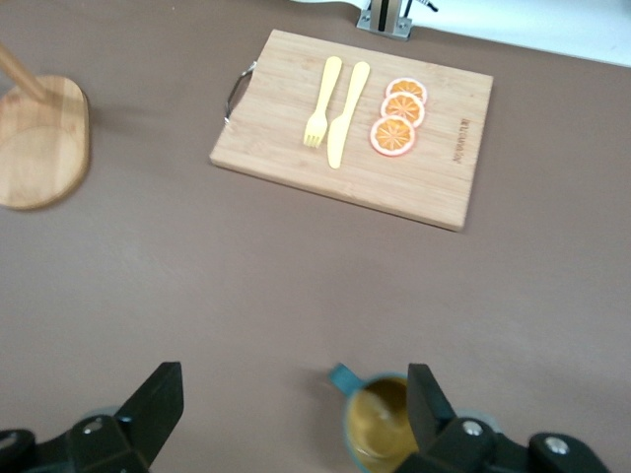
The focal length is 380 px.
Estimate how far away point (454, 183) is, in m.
0.47
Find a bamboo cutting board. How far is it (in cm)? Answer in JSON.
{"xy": [424, 184], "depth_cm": 46.9}
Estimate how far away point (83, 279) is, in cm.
45.7
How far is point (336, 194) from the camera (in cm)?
47.2
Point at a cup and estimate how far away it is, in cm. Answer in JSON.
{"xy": [380, 440], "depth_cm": 34.9}
